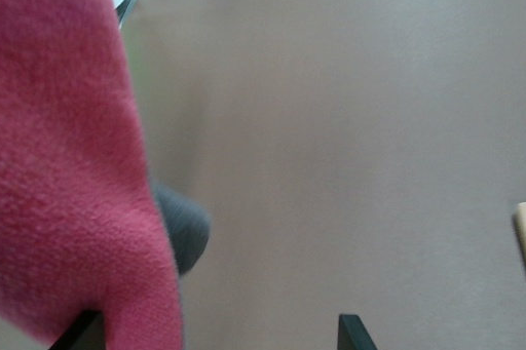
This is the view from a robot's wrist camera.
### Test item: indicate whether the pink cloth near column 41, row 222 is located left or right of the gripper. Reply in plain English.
The pink cloth near column 41, row 222 is positioned to the gripper's left.

